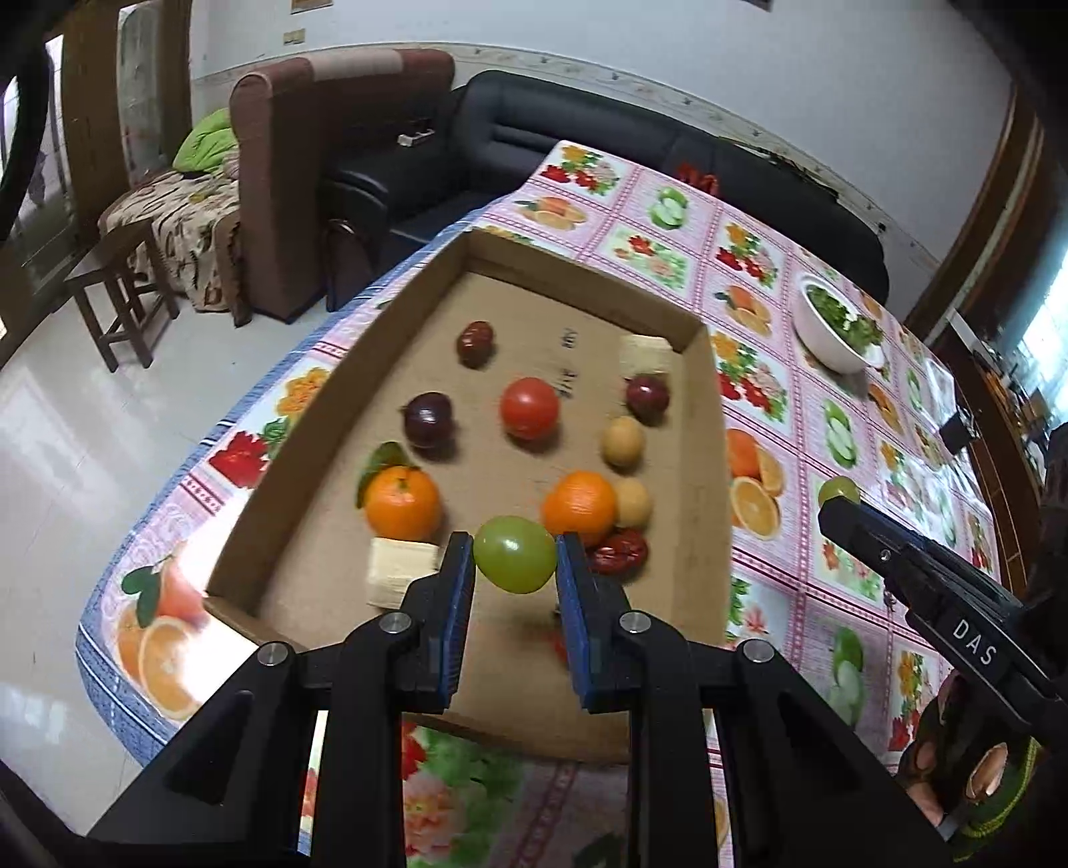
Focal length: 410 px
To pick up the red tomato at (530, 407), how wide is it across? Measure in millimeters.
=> My estimate is 30 mm.
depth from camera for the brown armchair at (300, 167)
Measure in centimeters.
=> About 90.5 cm from the camera.
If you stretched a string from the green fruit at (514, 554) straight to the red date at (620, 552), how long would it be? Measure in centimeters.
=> Estimated: 8.5 cm.
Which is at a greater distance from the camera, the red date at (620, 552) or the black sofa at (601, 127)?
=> Looks like the black sofa.
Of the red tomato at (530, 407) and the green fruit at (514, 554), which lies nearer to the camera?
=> The green fruit.
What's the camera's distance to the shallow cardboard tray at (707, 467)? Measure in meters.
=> The camera is 0.220 m from the shallow cardboard tray at (707, 467).
